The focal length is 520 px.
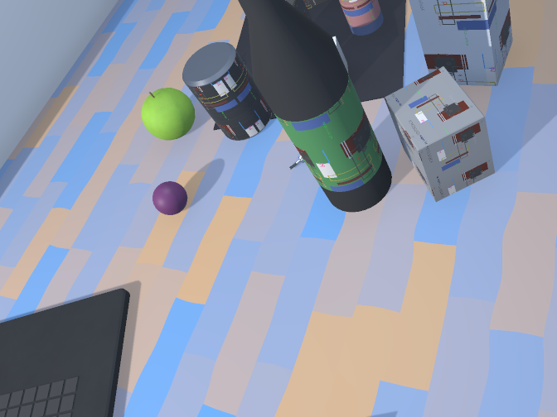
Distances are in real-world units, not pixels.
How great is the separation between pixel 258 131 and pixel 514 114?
0.313m

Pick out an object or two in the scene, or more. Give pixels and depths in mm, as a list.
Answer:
- ball [170,198]: 650 mm
- box [442,133]: 460 mm
- can [227,90]: 632 mm

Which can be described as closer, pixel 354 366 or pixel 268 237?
pixel 354 366

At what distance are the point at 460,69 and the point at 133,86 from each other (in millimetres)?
554

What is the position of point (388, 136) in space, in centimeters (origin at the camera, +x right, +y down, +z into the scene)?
(12.7, -8.3, 60.1)

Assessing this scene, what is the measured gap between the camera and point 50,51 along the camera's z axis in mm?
996

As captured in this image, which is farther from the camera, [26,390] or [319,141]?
[26,390]

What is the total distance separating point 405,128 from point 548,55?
22.3 cm

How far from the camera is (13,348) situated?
656 mm

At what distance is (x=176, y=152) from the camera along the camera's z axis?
751mm

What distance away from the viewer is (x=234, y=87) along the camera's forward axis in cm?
63.5

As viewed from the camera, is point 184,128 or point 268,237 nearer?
point 268,237

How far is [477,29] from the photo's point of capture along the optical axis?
0.519m

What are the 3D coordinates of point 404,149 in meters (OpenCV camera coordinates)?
(0.138, -0.065, 0.565)

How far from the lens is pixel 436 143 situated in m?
0.461

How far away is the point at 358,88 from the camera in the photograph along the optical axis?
664 mm

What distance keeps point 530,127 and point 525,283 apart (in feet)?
0.576

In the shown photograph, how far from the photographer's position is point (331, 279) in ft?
1.741
